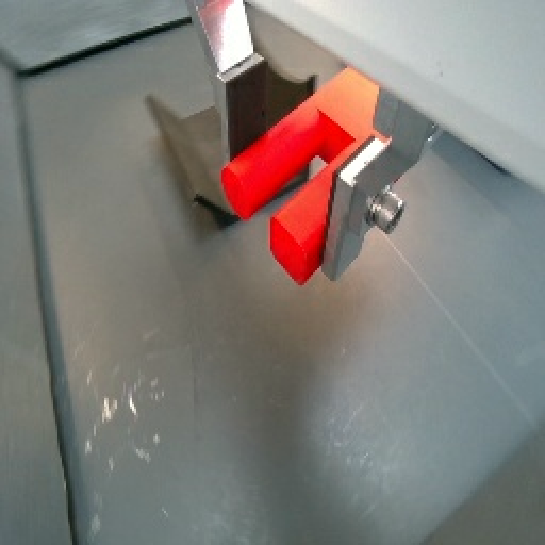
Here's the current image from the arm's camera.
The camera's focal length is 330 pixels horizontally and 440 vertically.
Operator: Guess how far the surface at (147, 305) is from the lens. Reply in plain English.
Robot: Looks like 9.6 inches.
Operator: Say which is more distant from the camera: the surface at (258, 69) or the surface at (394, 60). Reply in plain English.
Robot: It's the surface at (258, 69).
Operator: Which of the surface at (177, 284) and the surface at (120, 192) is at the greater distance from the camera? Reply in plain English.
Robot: The surface at (120, 192) is further away.
